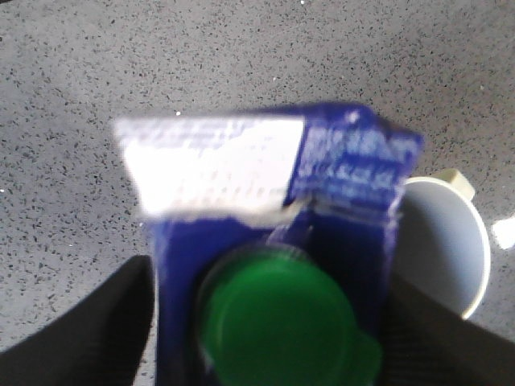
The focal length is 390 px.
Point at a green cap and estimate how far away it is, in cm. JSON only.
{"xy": [278, 326], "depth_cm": 8.2}
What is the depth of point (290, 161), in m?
0.101
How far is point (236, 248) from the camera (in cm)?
9.6
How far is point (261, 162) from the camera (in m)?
0.100
